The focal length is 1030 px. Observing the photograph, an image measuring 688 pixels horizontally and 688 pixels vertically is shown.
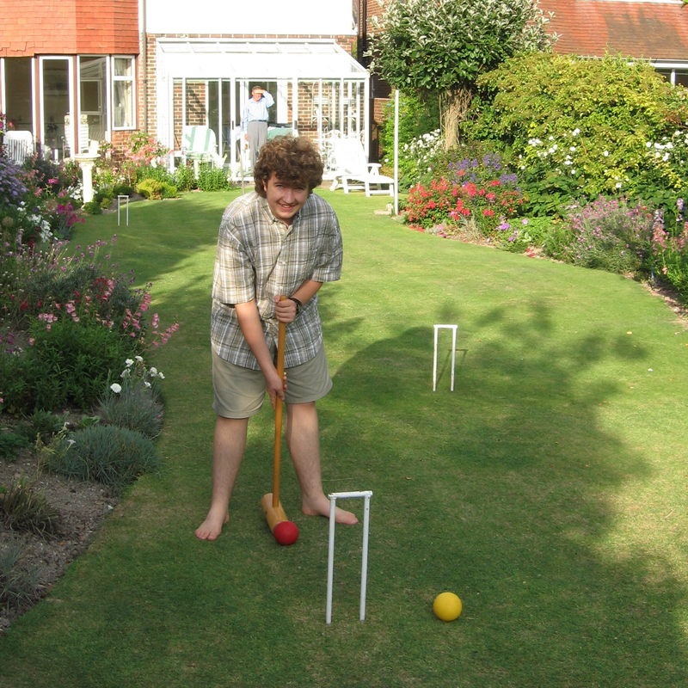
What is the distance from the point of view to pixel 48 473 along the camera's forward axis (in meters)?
5.14

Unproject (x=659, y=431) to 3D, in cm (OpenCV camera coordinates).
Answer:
(192, 53, 627)

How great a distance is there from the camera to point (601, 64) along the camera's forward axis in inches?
553

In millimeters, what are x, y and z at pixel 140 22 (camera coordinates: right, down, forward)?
(-4435, -7005, 22422)

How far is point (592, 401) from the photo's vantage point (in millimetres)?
6863

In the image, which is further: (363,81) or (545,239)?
(363,81)

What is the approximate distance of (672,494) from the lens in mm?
5246

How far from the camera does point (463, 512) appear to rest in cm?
496

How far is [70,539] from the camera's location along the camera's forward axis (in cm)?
453

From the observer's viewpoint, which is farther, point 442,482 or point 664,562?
point 442,482

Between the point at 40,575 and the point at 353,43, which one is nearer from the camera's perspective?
the point at 40,575

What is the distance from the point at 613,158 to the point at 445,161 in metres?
3.03

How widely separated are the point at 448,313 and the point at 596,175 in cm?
484

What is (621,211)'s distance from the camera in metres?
11.8

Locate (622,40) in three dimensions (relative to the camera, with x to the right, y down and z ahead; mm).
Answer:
(7031, -7661, 25984)

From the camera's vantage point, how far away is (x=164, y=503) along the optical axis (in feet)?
16.3

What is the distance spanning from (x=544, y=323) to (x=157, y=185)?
1105cm

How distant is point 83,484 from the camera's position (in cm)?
507

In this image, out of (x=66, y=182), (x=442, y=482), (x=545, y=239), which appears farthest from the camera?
(x=66, y=182)

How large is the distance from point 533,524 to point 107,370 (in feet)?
9.16

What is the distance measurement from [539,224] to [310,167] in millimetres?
9830

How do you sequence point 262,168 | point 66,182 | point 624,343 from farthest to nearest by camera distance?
point 66,182, point 624,343, point 262,168

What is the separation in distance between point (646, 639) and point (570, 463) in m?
1.87
